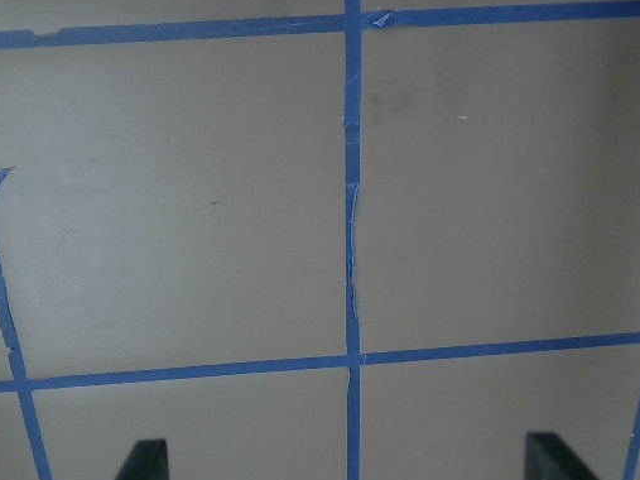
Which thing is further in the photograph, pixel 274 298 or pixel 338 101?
pixel 274 298

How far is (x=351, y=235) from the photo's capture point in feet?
1.322

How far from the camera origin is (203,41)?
1.141ft

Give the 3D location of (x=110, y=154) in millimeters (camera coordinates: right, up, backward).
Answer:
(-132, 54, -366)

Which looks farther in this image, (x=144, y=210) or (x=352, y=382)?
(x=352, y=382)

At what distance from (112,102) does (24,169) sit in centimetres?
7.2

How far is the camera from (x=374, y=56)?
0.362m

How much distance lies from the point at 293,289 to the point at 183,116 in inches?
5.50

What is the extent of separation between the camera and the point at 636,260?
0.435m

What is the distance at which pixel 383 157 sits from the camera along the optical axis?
1.266ft

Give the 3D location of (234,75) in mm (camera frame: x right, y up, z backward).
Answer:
(-53, 101, -357)

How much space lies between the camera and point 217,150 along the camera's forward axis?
1.221 feet

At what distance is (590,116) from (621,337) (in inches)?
7.01

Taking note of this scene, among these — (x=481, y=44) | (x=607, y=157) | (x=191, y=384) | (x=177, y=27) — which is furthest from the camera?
(x=191, y=384)

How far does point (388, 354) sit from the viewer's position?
0.441 m

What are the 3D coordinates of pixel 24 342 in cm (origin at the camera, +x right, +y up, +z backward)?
(-20.8, -7.3, -40.6)

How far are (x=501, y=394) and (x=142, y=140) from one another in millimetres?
330

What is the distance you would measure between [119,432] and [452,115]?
0.334 meters

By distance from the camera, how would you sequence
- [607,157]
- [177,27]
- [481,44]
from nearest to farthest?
1. [177,27]
2. [481,44]
3. [607,157]

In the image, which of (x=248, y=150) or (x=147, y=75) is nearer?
(x=147, y=75)

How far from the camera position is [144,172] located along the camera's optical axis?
372 mm

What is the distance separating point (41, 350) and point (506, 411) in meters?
0.357

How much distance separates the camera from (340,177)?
0.388 metres
